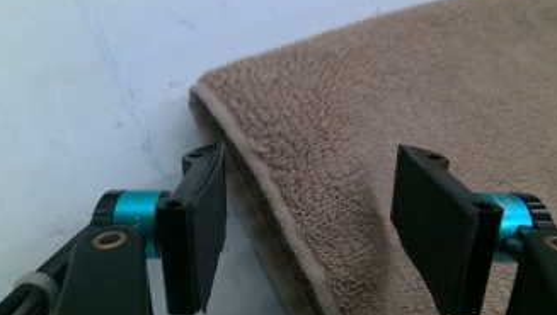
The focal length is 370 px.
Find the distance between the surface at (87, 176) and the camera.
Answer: 11.7 centimetres.
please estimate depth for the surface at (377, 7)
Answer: 19.0 centimetres.
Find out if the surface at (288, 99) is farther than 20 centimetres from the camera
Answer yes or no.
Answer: No.
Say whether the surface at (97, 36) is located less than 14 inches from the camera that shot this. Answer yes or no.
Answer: Yes.
